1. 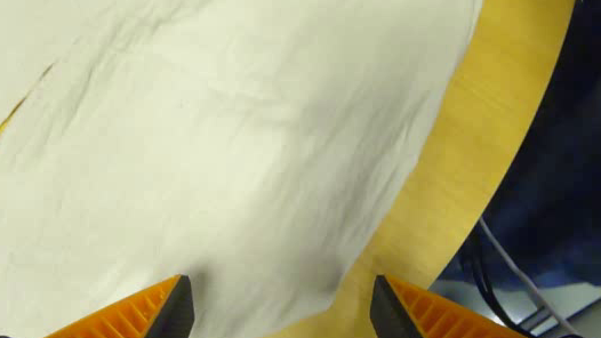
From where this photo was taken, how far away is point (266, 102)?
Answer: The depth is 18.2 cm.
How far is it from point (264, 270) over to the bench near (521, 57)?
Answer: roughly 19.3 cm
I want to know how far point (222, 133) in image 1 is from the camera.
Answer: 18.2 cm, roughly.
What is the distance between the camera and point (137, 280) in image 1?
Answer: Looks like 16.6 cm.
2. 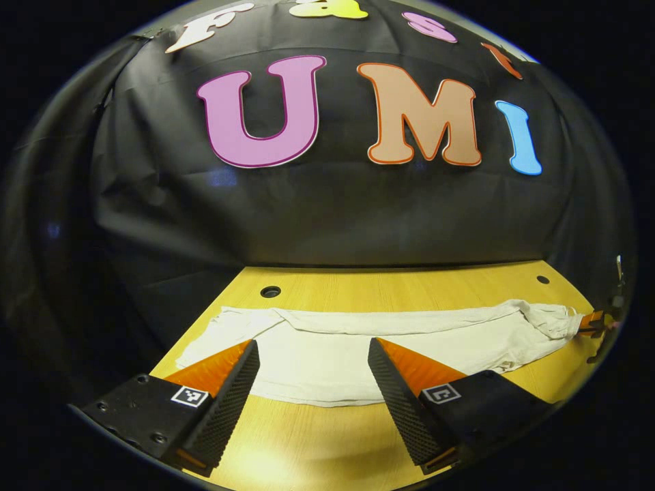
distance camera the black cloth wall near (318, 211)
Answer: Close to 50.9 cm.
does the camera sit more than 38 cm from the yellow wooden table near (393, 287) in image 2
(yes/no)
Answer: Yes.
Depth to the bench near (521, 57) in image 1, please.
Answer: It's 17.7 cm away.
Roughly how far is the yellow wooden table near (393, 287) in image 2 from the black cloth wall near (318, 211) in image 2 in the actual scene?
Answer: Roughly 27.8 cm.
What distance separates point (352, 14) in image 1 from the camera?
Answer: It's about 19.1 cm away.
